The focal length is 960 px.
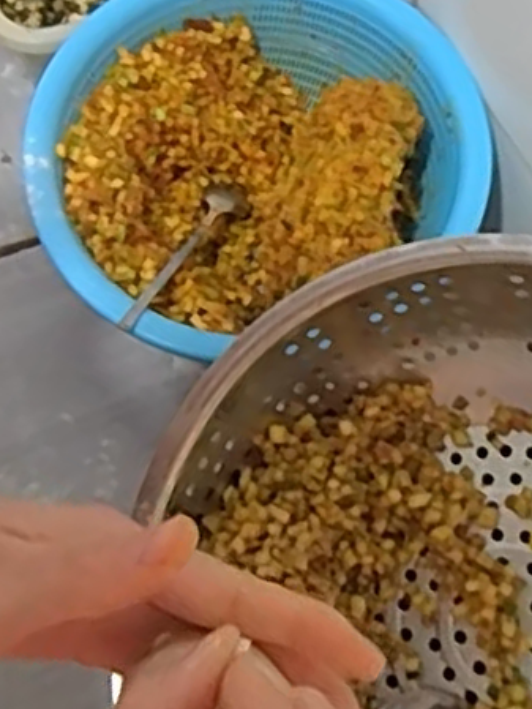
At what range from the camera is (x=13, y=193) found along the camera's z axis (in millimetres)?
801

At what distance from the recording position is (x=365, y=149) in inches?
25.44

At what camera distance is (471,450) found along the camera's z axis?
2.057 feet

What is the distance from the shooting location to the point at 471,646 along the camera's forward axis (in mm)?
602

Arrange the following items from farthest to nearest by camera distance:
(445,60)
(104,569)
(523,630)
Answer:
(445,60) → (523,630) → (104,569)

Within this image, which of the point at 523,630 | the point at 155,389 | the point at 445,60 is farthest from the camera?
the point at 155,389

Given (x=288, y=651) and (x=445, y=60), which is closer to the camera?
(x=288, y=651)

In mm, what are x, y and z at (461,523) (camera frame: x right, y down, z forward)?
(118, 99, 607)

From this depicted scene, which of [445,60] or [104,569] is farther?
[445,60]

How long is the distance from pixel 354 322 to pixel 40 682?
313mm

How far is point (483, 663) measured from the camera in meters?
0.597

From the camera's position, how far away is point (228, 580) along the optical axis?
29.7 centimetres

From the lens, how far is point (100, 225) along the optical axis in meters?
0.657

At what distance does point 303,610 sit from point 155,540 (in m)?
0.055

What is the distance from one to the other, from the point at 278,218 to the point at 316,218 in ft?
0.113

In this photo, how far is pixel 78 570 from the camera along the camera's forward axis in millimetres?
271

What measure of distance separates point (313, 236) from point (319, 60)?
0.695 ft

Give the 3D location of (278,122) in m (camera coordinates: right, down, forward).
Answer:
(0.010, -0.190, 0.763)

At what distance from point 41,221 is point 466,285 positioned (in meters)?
0.284

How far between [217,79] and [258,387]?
270mm

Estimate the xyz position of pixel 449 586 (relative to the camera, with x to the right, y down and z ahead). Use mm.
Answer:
(110, 136, 609)

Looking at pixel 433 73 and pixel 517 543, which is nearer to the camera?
pixel 517 543

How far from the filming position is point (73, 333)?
0.763 metres
